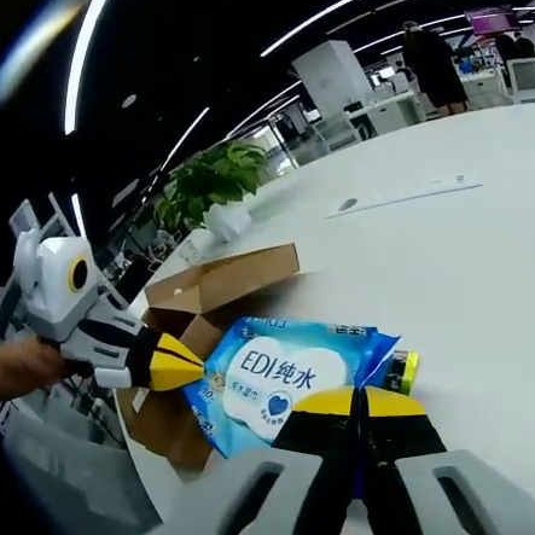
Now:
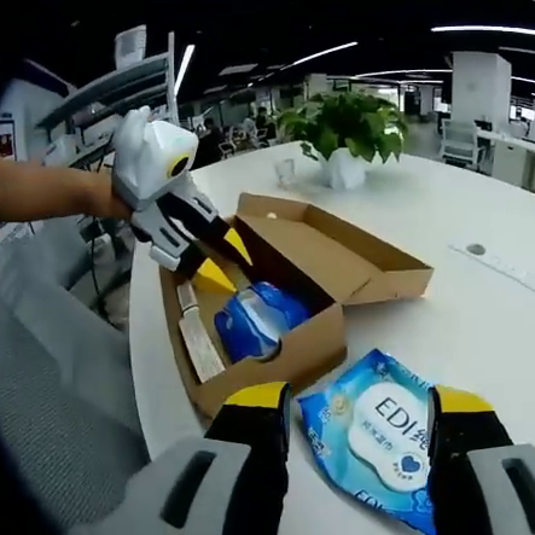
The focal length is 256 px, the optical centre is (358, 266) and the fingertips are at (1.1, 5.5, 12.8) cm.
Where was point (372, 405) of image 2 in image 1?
[239, 365]
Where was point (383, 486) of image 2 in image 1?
[260, 438]
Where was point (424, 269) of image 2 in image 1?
[282, 247]
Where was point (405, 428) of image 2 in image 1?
[267, 370]
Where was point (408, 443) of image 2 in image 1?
[272, 384]
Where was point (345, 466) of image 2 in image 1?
[231, 436]
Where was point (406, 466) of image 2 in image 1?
[273, 409]
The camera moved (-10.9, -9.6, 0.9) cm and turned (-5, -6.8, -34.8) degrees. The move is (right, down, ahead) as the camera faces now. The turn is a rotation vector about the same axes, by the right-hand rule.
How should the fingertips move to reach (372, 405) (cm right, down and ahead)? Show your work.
In image 1: (239, 365)
Lens distortion: too large to triangulate
Depth ≈ 19.7 cm
Right of the camera ≈ 1.2 cm
Down from the camera ≈ 11.9 cm
From the fingertips = (right, down, depth) − fingertips = (1.2, 11.9, 19.7) − (1.1, 5.5, 12.8) = (0.1, 6.4, 6.9) cm
Between the fingers? no
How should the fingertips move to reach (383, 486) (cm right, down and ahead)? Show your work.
In image 1: (260, 438)
Lens distortion: too large to triangulate
Depth ≈ 14.0 cm
Right of the camera ≈ 1.9 cm
Down from the camera ≈ 16.6 cm
From the fingertips = (right, down, depth) − fingertips = (1.9, 16.6, 14.0) − (1.1, 5.5, 12.8) = (0.8, 11.1, 1.2) cm
Between the fingers? no
